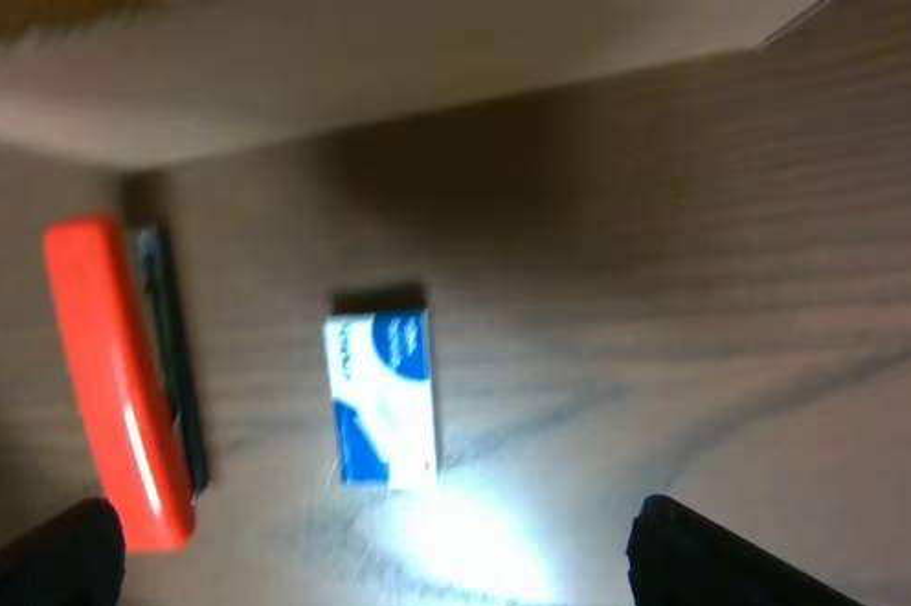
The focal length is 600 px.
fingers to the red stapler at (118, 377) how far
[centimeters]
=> ~10.2 centimeters
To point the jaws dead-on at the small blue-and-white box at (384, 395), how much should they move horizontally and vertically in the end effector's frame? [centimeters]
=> 0.4 centimeters to the right and 2.0 centimeters down
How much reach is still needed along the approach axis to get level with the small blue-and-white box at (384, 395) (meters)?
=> ~0.080 meters
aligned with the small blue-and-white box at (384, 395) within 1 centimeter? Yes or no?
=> no
